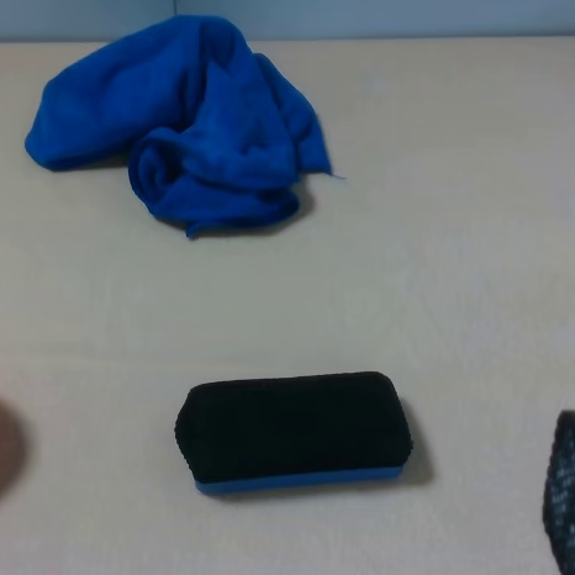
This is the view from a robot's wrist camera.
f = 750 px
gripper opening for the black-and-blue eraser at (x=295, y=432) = 0.058 meters
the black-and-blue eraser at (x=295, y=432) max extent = 0.122 meters
